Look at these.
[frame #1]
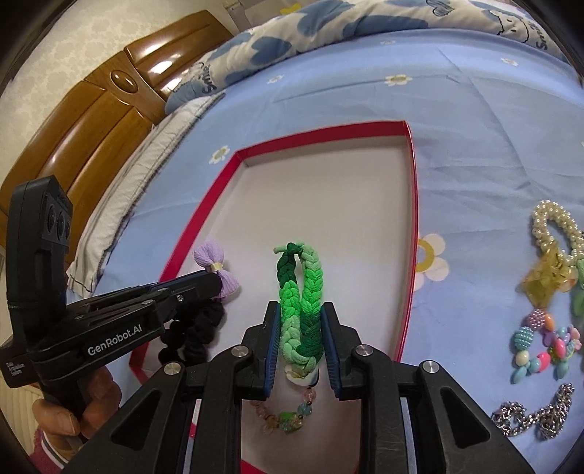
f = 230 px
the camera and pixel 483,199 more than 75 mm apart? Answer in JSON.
{"answer": true}
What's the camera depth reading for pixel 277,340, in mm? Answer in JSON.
{"answer_mm": 99}
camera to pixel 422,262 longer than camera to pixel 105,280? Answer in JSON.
{"answer": false}
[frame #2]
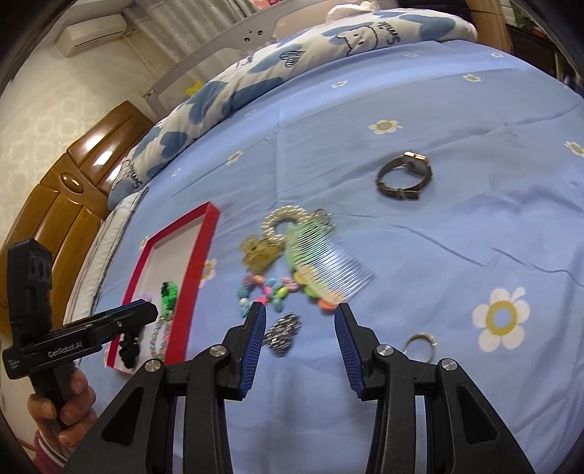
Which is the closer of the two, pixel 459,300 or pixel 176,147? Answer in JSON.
{"answer": "pixel 459,300"}
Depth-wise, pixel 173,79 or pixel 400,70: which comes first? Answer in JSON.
{"answer": "pixel 400,70"}
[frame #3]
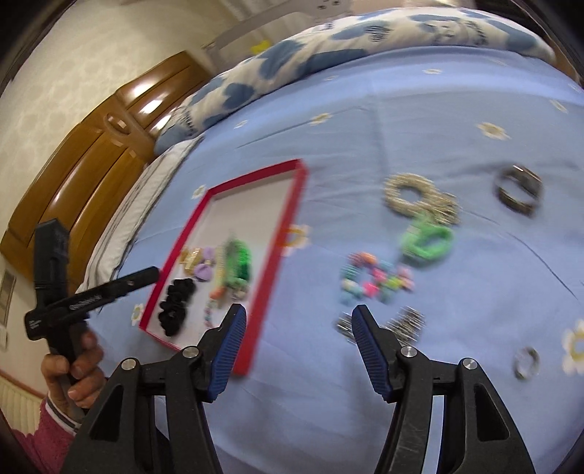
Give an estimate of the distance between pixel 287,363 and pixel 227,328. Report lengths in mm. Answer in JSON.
{"answer_mm": 104}
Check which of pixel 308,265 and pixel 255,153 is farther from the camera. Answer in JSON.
{"answer": "pixel 255,153"}
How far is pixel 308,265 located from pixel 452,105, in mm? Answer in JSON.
{"answer_mm": 368}
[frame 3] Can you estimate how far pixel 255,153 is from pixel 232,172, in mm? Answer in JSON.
{"answer_mm": 65}
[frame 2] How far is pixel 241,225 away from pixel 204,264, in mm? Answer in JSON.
{"answer_mm": 76}
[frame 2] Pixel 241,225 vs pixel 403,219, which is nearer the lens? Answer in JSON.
{"answer": "pixel 403,219"}
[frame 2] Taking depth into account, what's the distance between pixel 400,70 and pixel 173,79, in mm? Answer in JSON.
{"answer_mm": 1593}
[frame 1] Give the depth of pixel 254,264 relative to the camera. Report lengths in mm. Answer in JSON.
{"answer_mm": 185}
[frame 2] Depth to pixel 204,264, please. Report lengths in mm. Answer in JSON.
{"answer_mm": 297}
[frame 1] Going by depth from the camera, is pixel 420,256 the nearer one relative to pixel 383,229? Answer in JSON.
{"answer": true}
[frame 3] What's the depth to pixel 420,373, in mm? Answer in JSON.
{"answer_mm": 61}
